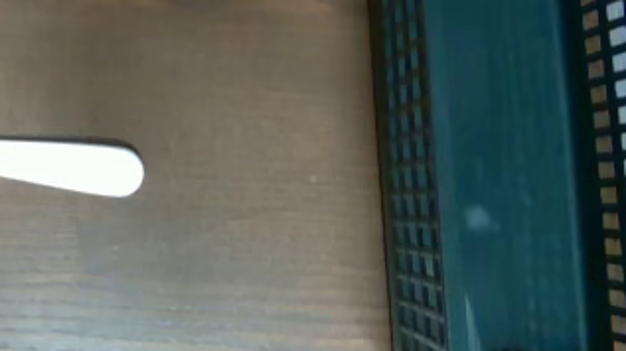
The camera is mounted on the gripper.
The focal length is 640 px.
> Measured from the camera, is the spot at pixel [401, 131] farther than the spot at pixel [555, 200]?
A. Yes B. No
B
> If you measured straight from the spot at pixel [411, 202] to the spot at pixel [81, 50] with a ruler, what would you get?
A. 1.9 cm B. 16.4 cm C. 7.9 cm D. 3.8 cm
B
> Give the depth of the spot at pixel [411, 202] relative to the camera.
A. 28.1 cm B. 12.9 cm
A
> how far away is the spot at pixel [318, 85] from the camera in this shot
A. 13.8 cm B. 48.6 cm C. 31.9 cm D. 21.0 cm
C
